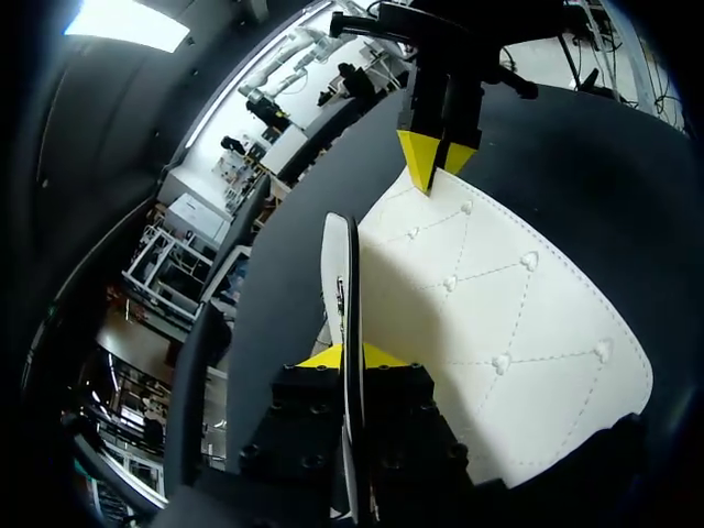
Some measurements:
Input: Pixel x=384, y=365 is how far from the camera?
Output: ~89 mm
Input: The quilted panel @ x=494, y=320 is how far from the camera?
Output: ~79 mm
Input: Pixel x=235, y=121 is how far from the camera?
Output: ~4230 mm
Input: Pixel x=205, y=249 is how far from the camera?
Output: ~3715 mm
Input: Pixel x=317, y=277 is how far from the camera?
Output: ~302 mm
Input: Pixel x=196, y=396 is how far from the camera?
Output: ~625 mm
